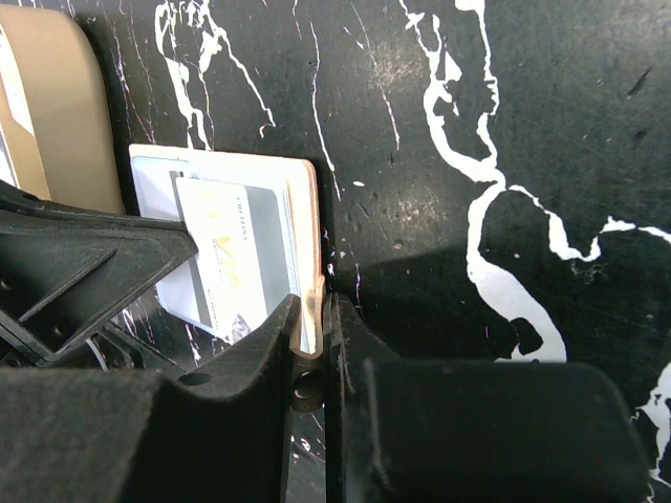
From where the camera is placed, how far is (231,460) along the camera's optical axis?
5.0cm

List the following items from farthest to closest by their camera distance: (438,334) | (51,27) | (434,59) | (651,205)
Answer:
1. (51,27)
2. (438,334)
3. (434,59)
4. (651,205)

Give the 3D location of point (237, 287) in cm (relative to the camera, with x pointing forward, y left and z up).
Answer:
(18.8, 4.5, -1.5)

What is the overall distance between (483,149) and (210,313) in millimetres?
168

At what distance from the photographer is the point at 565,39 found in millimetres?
80

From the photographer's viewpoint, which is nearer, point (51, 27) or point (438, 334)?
point (438, 334)

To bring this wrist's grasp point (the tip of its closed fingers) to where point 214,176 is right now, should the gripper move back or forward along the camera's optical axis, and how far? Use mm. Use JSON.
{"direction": "forward", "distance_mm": 27}

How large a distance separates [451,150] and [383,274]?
0.151ft

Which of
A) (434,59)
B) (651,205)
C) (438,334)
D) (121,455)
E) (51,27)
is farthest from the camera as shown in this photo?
(51,27)

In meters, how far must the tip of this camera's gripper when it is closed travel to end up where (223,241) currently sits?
0.06

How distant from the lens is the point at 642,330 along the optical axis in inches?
3.38

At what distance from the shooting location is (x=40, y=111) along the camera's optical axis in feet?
0.72

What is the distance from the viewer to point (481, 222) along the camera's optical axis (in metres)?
0.10

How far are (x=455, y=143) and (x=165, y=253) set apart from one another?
14.7cm

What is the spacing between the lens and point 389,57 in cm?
10.8

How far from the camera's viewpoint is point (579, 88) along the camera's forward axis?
0.265 feet

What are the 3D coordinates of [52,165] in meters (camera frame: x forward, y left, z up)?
(0.233, 0.162, 0.052)

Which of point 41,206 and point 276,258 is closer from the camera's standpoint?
point 276,258

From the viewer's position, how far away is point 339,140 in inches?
5.09

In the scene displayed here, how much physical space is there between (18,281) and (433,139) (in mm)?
186

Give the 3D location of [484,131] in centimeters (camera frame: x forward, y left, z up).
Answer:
(9.6, -3.5, 2.9)

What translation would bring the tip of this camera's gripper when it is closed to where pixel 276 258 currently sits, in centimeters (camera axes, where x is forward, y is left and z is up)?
(1.1, 1.5, 1.6)

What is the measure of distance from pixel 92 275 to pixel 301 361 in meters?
0.12

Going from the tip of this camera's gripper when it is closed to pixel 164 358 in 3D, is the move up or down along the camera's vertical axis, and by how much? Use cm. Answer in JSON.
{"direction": "down", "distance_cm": 6.7}

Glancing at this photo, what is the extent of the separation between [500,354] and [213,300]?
146 mm

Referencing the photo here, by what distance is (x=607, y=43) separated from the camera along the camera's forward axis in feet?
0.25

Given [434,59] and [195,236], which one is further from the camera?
[195,236]
